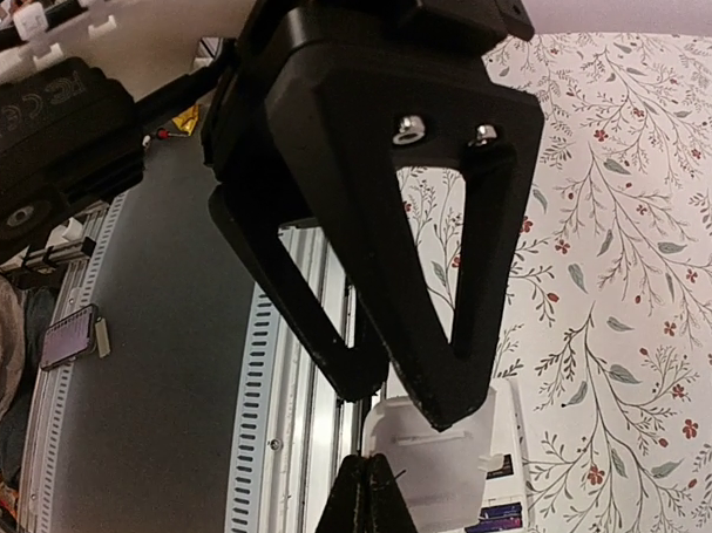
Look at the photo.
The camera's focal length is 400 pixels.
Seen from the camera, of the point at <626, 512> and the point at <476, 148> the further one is the point at <626, 512>.
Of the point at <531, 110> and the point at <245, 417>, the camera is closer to the point at <531, 110>.
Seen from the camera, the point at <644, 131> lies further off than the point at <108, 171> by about 30.3 cm.
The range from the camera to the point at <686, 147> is 34.6 cm.
